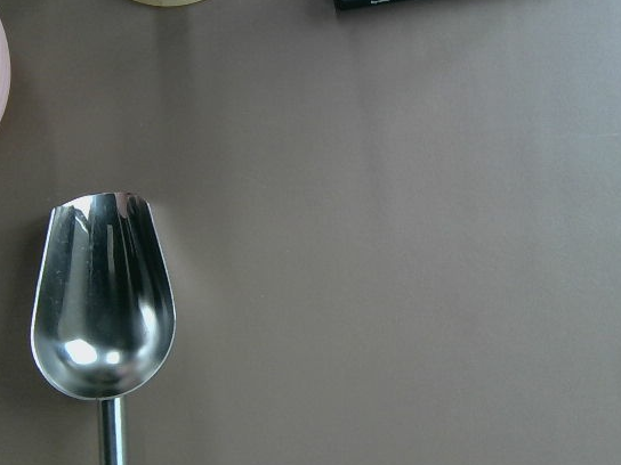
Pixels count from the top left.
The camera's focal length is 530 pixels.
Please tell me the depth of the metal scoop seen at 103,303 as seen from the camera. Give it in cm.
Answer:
About 37.4 cm
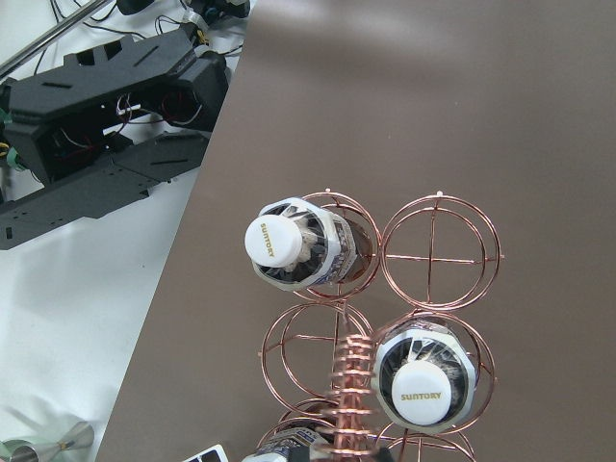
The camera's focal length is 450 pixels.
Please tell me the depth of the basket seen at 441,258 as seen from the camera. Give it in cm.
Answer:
About 52.3 cm
